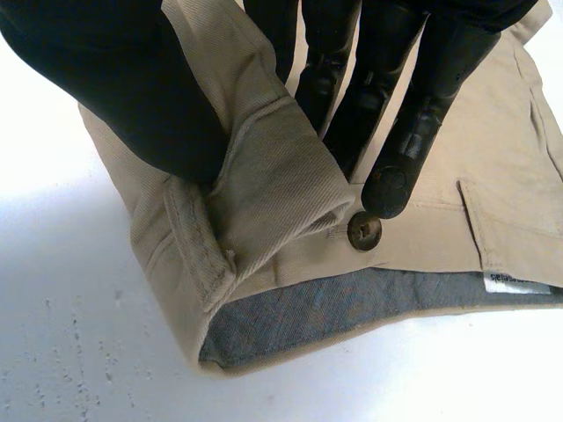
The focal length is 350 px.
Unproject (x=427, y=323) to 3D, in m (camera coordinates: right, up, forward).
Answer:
(0.075, -0.058, 0.173)

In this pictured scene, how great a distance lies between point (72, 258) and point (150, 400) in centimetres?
5.6

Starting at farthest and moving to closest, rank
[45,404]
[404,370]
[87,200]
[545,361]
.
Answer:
[545,361] → [404,370] → [87,200] → [45,404]

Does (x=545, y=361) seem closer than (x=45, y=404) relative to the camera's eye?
No

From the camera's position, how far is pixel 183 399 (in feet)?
0.397

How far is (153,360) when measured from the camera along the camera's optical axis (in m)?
0.121

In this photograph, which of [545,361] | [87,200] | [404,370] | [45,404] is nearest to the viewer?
[45,404]

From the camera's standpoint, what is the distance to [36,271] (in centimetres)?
11.7

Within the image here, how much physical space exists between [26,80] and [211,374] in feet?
0.448

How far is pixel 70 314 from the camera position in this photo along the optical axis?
117 mm

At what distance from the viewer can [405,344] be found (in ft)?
0.554

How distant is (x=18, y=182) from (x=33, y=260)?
30mm

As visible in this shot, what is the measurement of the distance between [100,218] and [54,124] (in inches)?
1.71

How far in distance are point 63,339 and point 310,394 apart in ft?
0.308

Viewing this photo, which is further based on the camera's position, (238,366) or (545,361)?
(545,361)

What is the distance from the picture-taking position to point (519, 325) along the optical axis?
0.208 metres

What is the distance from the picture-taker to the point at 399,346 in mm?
167

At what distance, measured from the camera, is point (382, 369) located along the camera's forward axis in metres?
0.158

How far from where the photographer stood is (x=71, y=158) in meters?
0.134

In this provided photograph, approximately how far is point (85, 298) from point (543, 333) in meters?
0.257

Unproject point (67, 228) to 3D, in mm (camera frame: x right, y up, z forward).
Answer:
(-77, -7, 125)

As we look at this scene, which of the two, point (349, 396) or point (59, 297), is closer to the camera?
point (59, 297)

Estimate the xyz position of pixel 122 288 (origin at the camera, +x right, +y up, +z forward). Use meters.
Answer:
(-0.057, -0.029, 0.125)
